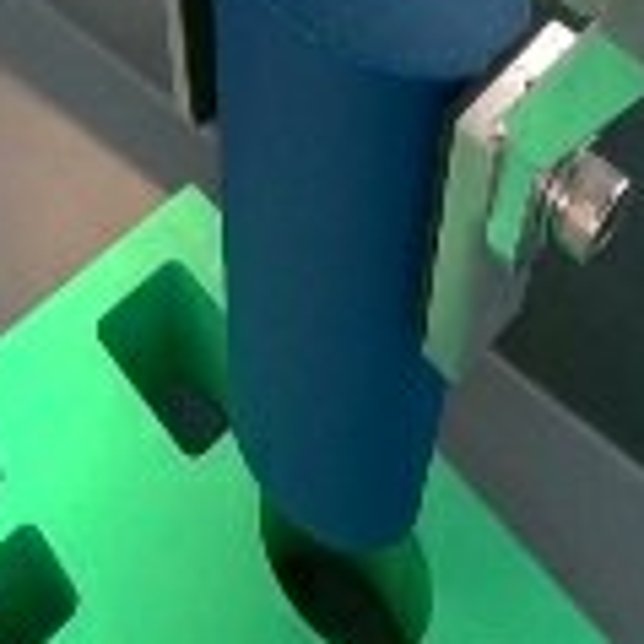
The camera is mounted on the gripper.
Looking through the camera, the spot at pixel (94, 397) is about 257 millimetres away.
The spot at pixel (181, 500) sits 241 millimetres from the camera.
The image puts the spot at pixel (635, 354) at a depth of 297 millimetres.
